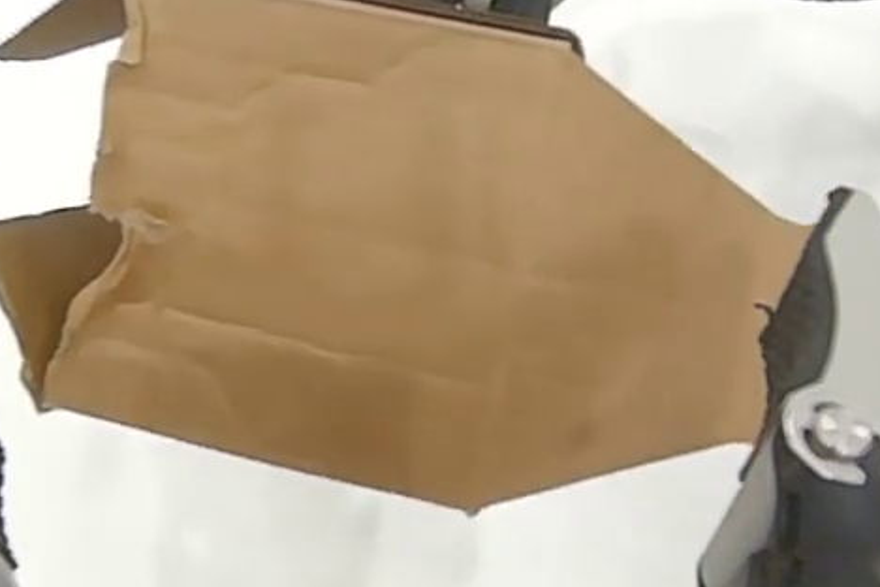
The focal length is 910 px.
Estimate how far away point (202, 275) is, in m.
0.149
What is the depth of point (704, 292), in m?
0.147
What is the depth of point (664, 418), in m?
0.151
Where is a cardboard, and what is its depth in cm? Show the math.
Location: (384, 243)
Opposite edges: (323, 474), (435, 7)
Size in the image = √((435 − 323)² + (474 − 7)²) = 480 px
Real size ≈ 8.0 cm
Depth = focal length × real size ÷ size in the image = 910 × 8.0 ÷ 480 = 15.2 cm
